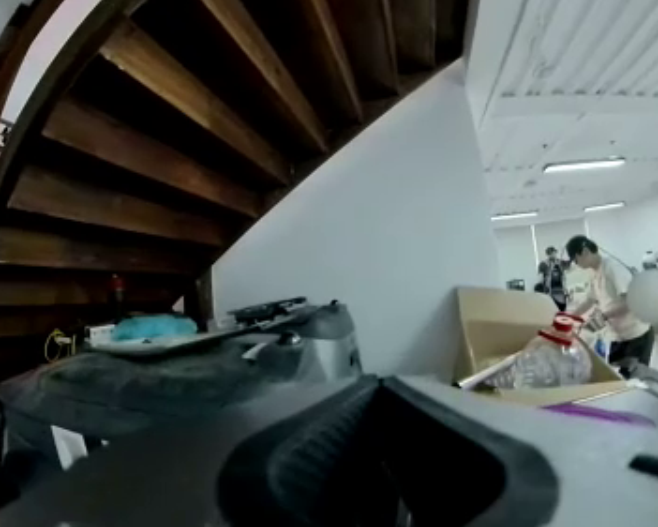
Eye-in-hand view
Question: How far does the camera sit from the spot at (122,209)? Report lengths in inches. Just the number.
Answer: 41.4

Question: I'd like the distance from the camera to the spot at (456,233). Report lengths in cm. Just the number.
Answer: 143.5

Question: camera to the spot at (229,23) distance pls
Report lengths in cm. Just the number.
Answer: 64.9

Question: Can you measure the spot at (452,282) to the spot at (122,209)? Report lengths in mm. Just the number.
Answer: 1594

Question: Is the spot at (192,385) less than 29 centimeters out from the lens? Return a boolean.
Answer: false

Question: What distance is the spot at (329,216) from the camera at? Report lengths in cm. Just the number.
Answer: 158.5

